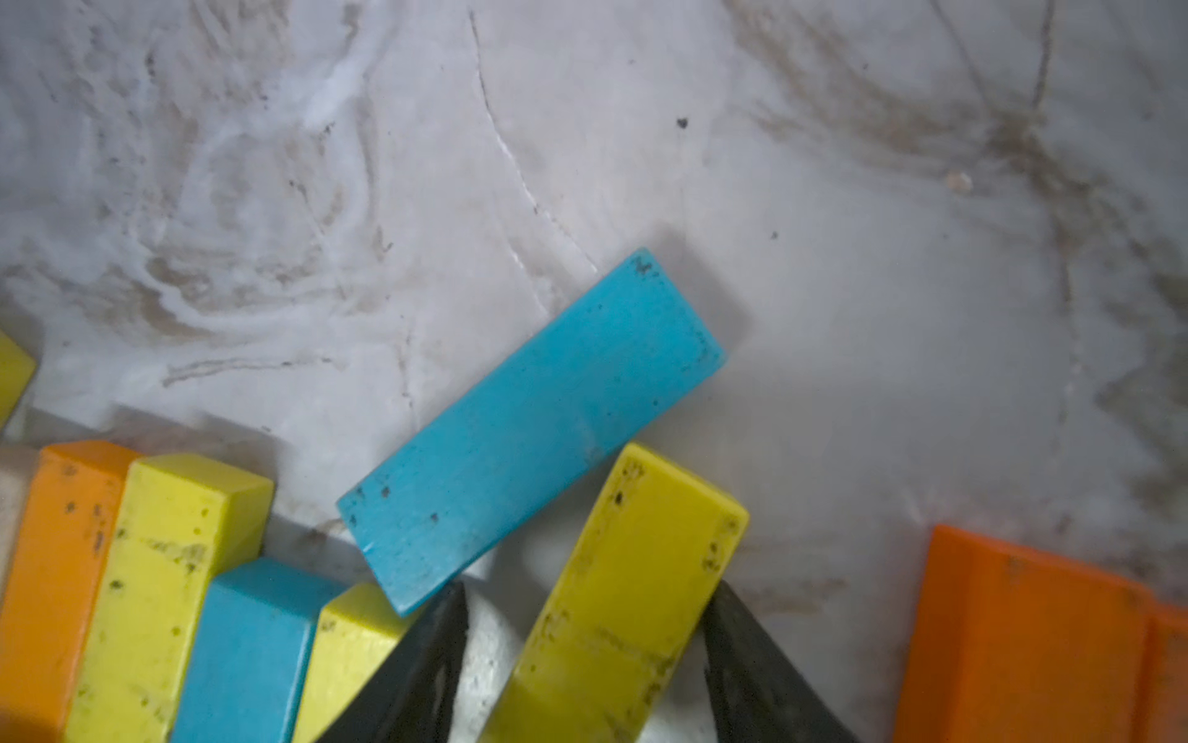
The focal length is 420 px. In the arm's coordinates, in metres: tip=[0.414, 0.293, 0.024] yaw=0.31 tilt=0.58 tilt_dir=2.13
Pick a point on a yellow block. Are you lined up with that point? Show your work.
Yellow block: pixel (629, 580)
Where the gripper would land: (588, 606)
Gap right in the image ≈ 0.010 m
Gap up in the image ≈ 0.011 m
Image right, in the arm's axes = (cos(yaw), sin(yaw)) = (cos(0.31), sin(0.31)) = (0.952, 0.305)
Image up, in the arm's axes = (-sin(yaw), cos(yaw)) = (-0.305, 0.952)
Move = gap right × image right + gap up × image up = 0.010 × (0.952, 0.305) + 0.011 × (-0.305, 0.952) = (0.006, 0.014) m
New position = tip + move = (0.414, 0.293) + (0.006, 0.014) = (0.420, 0.307) m
Length of the move = √(0.006² + 0.014²) = 0.015 m
Lined up (within 0.02 m)? 0.015 < 0.02, so yes
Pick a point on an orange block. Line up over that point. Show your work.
Orange block: pixel (1041, 642)
Where the gripper would land: (588, 606)
Gap right in the image ≈ 0.086 m
Gap up in the image ≈ 0.002 m
Image right, in the arm's axes = (cos(yaw), sin(yaw)) = (cos(0.31), sin(0.31)) = (0.952, 0.305)
Image up, in the arm's axes = (-sin(yaw), cos(yaw)) = (-0.305, 0.952)
Move = gap right × image right + gap up × image up = 0.086 × (0.952, 0.305) + 0.002 × (-0.305, 0.952) = (0.081, 0.028) m
New position = tip + move = (0.414, 0.293) + (0.081, 0.028) = (0.495, 0.321) m
Length of the move = √(0.081² + 0.028²) = 0.086 m
Lined up before moving (within 0.02 m)? 0.086 ≥ 0.02, so no
